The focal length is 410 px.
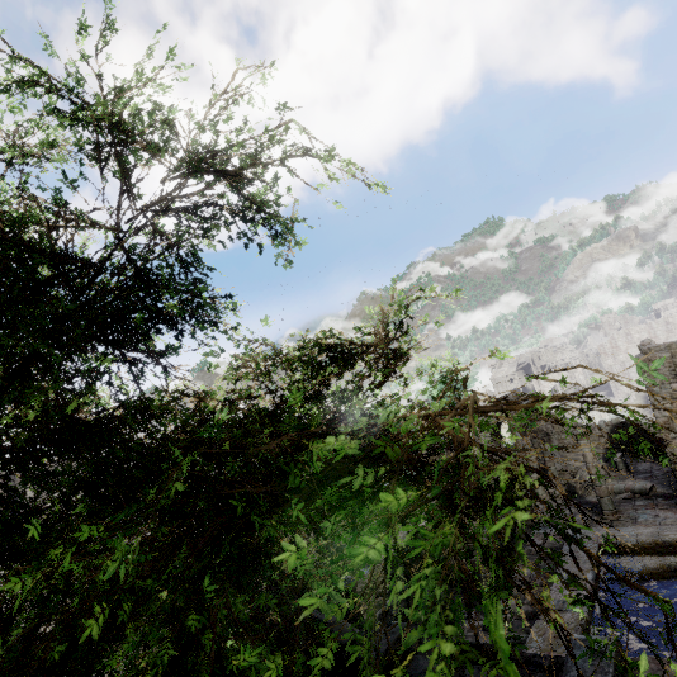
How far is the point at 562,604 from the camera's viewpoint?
40.0 ft

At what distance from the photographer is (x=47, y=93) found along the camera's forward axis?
2.41 m

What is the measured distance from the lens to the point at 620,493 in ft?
66.2

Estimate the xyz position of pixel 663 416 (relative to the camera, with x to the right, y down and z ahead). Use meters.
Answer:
(15.07, 3.62, 18.26)

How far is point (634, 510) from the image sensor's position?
17838 millimetres

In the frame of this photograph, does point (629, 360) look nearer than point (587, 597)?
No

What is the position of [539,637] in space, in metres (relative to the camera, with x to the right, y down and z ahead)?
(5.57, 8.27, 10.97)

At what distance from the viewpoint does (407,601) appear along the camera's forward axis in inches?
571

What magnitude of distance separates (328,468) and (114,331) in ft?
8.24

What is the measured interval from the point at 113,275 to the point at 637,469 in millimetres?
28771

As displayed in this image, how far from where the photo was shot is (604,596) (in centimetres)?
1303

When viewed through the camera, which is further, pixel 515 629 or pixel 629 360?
pixel 629 360

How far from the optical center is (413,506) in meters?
1.09

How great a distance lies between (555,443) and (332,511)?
31925 mm

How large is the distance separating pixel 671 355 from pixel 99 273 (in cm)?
2298

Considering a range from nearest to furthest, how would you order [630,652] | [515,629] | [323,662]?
[323,662] → [630,652] → [515,629]

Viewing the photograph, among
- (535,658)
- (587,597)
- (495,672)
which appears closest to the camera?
(495,672)

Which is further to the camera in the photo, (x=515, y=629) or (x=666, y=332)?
(x=666, y=332)

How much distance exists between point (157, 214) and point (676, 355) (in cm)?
2281

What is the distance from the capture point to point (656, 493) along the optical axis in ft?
62.4

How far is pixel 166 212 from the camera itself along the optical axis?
3.15 metres

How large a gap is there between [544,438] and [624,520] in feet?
44.8

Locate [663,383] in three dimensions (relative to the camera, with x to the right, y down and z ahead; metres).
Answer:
(15.01, 2.09, 18.20)
